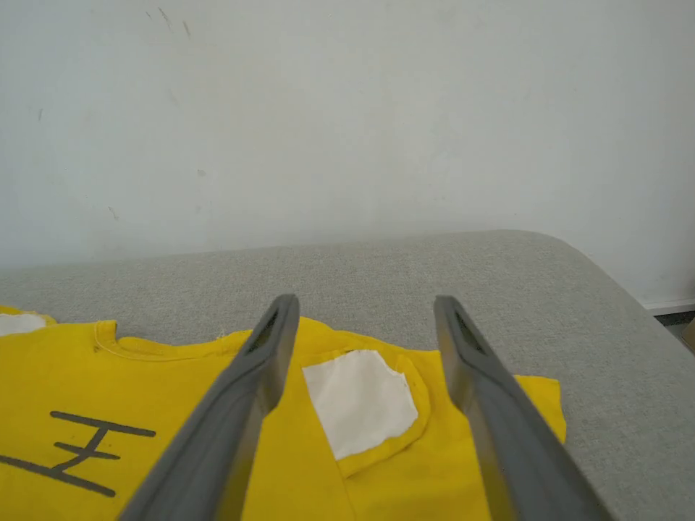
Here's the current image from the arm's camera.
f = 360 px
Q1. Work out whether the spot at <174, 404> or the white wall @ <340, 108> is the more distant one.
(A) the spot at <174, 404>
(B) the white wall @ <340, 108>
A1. (B)

